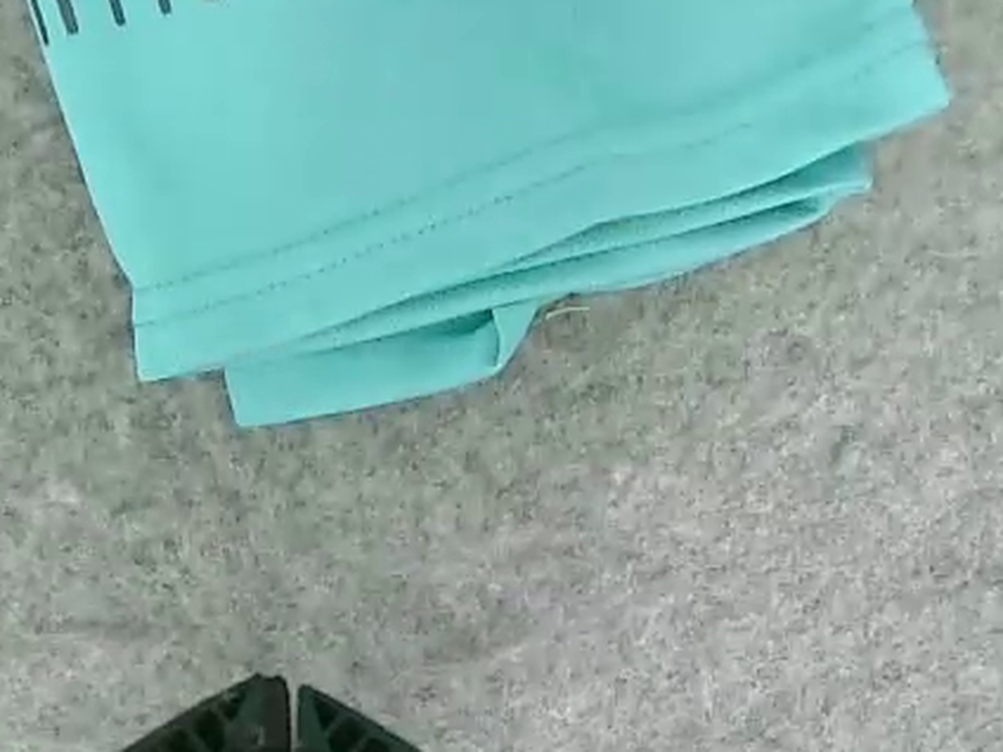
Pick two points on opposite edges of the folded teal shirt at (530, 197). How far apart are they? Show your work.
Real size: about 13.8 cm
Endpoints: (91, 197), (843, 197)
Size in pixels = 843 - 91 = 752 px
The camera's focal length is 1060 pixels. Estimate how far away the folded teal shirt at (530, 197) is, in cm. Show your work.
Depth = focal length * real size / size in pixels = 1060 * 13.8 / 752 = 19.5 cm
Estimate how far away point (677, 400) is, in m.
0.231
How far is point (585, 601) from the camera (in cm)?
24.5
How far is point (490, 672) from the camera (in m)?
0.250
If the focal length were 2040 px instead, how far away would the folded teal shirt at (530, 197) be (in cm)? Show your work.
Depth = focal length * real size / size in pixels = 2040 * 13.8 / 752 = 37.4 cm
